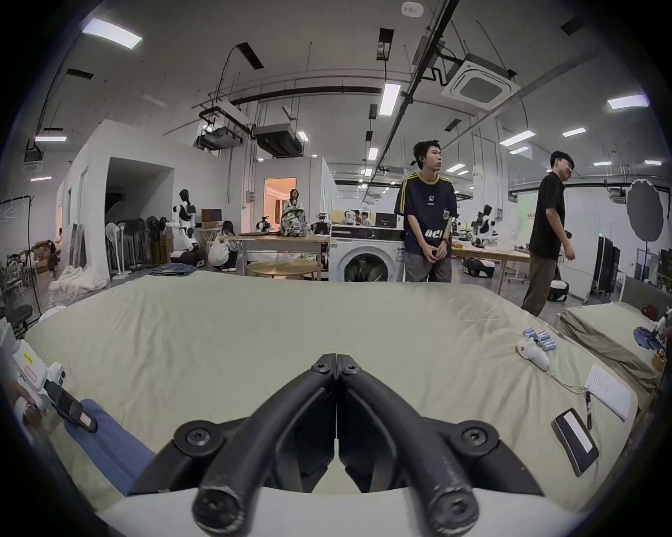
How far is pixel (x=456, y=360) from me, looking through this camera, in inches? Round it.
15
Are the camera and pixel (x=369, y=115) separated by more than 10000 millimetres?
nope
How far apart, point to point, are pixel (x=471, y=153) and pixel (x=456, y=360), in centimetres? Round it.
815
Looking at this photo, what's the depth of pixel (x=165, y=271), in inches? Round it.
34
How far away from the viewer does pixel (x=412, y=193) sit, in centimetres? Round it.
128
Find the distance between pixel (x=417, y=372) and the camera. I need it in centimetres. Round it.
37
